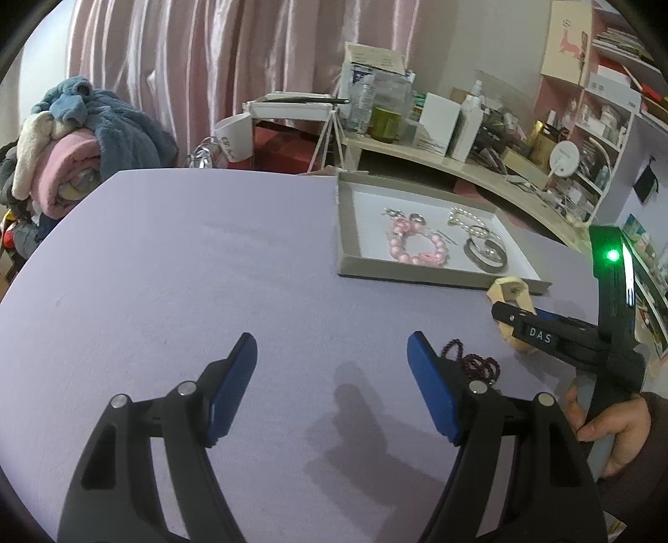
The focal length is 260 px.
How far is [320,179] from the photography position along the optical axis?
39.0 cm

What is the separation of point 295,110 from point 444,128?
45.0 cm

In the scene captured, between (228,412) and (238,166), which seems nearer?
(228,412)

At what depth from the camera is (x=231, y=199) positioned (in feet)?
1.040

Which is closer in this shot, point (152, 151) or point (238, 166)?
point (238, 166)

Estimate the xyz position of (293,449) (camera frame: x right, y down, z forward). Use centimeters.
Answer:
(-2.5, 11.1, 13.3)

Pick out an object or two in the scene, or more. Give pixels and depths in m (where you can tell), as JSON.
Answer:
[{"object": "dark red bead bracelet", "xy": [475, 364]}, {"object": "cluttered shelf", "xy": [437, 138], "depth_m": 0.670}, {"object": "watch", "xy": [506, 293], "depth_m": 0.238}]

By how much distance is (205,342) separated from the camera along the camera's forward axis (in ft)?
0.573

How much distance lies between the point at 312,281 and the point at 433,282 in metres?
0.123

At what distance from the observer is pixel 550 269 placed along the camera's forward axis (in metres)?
0.334

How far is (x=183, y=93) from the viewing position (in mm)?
697

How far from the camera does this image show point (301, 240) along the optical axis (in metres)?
0.275

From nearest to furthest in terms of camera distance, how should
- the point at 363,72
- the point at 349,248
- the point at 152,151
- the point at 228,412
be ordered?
the point at 228,412, the point at 349,248, the point at 363,72, the point at 152,151

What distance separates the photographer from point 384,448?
13.9cm

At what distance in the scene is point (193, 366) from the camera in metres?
0.159

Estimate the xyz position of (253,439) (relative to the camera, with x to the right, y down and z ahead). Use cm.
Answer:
(-5.0, 10.6, 13.2)

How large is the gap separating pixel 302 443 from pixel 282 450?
0.013 m

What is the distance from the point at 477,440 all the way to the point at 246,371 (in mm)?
88
